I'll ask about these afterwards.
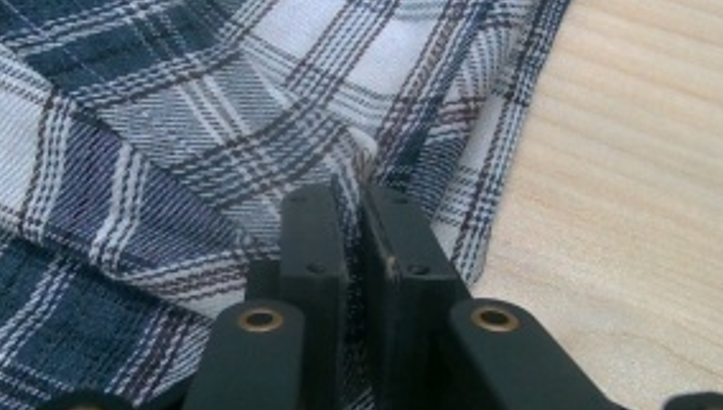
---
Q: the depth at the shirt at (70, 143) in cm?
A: 9.0cm
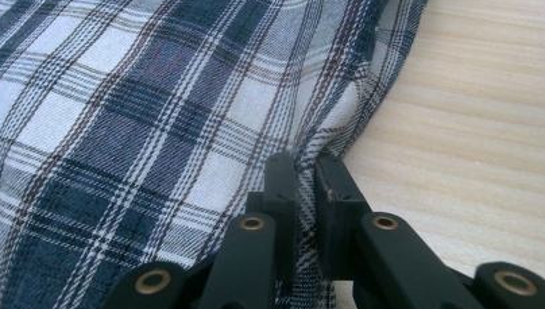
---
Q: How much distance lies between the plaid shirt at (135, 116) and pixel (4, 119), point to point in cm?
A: 4.8cm
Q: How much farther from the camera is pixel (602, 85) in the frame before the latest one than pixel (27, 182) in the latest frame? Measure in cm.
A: 5.7cm
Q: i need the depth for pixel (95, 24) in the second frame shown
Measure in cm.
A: 13.0cm
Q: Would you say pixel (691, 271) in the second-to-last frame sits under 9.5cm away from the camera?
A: no
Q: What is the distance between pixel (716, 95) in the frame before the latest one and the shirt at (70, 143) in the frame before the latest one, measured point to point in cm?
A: 15.5cm
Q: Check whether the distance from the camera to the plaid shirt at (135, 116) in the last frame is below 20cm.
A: yes
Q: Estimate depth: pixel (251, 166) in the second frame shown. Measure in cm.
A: 9.7cm
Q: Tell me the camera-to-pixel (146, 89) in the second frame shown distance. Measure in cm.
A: 10.7cm
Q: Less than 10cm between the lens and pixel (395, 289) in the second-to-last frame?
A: yes
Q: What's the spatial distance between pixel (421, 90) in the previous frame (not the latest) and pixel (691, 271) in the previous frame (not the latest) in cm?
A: 7.1cm
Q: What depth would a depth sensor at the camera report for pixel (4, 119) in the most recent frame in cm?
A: 10.5cm
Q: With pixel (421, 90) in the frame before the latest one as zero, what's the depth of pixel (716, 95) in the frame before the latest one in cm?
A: 3.0cm
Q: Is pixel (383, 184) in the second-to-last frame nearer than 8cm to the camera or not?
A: no
